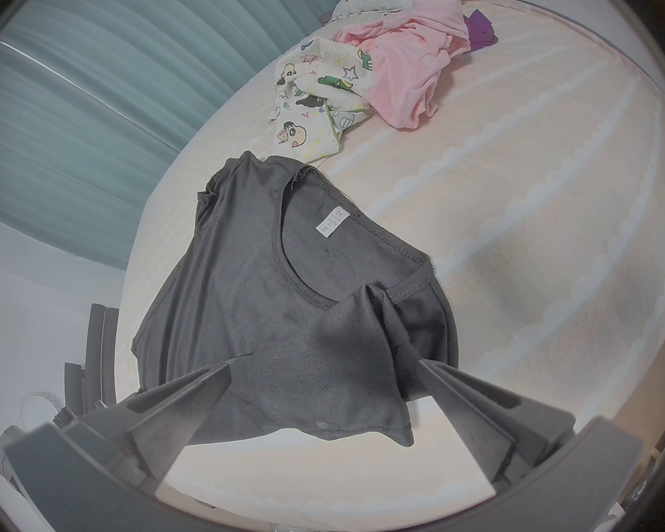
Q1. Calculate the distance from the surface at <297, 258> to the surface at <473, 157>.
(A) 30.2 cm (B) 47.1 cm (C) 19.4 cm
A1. (C)

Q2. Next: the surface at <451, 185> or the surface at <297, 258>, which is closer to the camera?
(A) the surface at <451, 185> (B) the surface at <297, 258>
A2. (A)

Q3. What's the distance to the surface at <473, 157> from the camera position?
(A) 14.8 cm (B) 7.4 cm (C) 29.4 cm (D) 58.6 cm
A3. (A)

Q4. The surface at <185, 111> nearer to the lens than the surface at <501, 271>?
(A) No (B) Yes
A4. (A)

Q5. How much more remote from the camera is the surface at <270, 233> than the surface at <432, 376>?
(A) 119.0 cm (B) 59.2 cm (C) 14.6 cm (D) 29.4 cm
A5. (C)

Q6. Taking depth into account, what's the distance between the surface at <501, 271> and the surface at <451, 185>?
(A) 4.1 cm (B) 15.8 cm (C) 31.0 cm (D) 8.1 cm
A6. (D)

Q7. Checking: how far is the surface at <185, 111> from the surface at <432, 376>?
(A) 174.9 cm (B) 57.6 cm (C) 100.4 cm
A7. (A)

